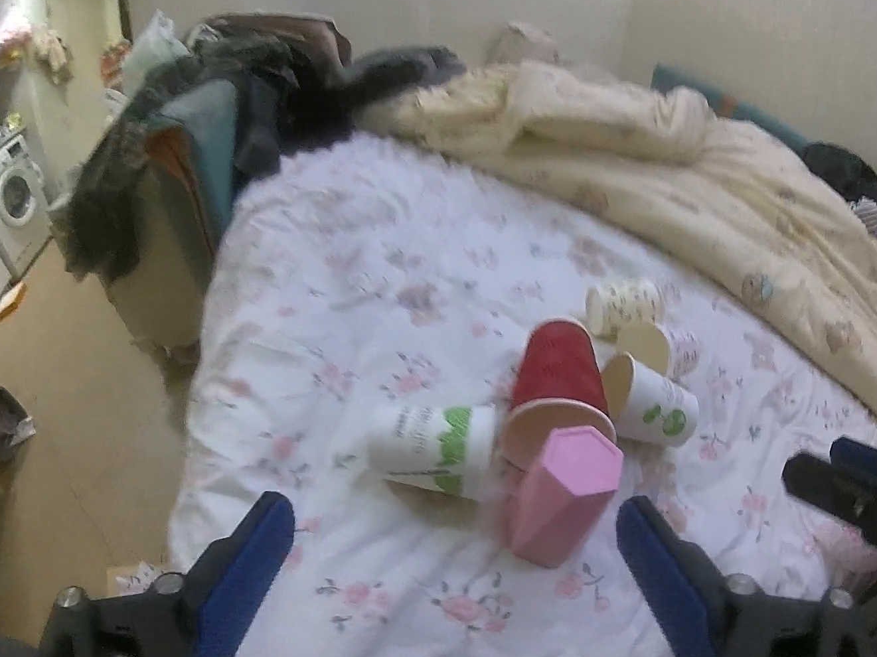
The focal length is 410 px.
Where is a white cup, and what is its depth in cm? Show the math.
Position in the image: (423, 448)
Edge pixels: (368, 452), (492, 453)
Size in pixels = √((492 − 368)² + (453 − 452)²) = 124 px
Physical size ≈ 8.4 cm
Depth = focal length × physical size / size in pixels = 410 × 8.4 / 124 = 27.8 cm
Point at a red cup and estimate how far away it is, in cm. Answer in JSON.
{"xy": [559, 381], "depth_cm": 28.8}
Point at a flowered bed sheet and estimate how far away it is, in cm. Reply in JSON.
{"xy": [379, 274], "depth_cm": 45.6}
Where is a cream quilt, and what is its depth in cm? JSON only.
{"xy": [708, 187], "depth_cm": 57.7}
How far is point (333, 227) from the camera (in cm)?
52.9
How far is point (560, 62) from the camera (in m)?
1.285
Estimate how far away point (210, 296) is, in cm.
45.8
